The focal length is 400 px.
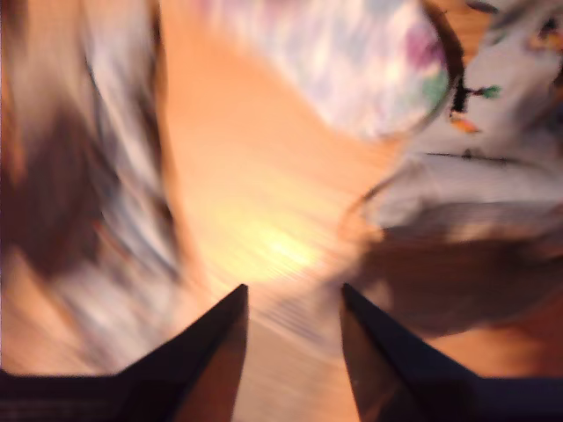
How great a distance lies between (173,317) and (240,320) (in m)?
0.152

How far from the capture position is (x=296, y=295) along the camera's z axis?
0.769ft

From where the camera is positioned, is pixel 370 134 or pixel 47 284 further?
pixel 47 284

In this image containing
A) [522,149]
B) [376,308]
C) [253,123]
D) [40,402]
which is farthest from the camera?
[253,123]

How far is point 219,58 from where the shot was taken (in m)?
0.246

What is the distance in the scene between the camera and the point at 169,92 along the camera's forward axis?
25.6 centimetres

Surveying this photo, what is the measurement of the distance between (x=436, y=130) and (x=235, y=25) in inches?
4.68

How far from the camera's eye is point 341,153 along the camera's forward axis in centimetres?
22.5

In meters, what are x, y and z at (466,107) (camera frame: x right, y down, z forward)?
(0.082, -0.048, 0.182)

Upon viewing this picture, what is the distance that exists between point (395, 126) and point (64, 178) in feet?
0.727

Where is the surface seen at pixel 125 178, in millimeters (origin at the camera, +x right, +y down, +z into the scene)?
(-100, -21, 247)

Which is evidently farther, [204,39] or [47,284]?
[47,284]

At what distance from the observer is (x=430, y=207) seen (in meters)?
0.199

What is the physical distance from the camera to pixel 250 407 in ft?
0.797

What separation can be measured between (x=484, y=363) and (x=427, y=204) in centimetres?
8.9

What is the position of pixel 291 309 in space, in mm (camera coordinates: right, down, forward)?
(3, 57, 235)

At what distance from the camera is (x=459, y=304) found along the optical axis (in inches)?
8.27

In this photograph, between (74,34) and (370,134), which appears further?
(74,34)

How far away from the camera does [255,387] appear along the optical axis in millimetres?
242

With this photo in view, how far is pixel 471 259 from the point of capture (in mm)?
208

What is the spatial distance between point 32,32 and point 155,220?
0.153 m

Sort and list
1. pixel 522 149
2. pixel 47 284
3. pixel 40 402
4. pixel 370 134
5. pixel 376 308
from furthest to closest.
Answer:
pixel 47 284, pixel 370 134, pixel 522 149, pixel 376 308, pixel 40 402

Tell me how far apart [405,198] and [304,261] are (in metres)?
0.068
